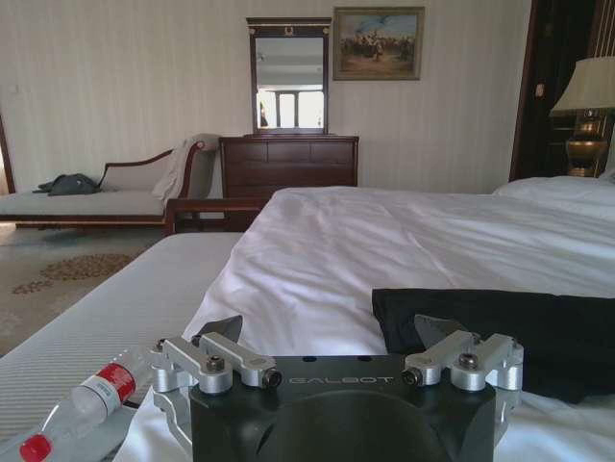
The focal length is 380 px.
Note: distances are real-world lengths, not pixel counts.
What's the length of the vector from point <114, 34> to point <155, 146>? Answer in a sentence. I'd say 1.02 m.
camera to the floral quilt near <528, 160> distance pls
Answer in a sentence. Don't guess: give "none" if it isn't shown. none
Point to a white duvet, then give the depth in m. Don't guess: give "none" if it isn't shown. <316, 261>, 0.73 m
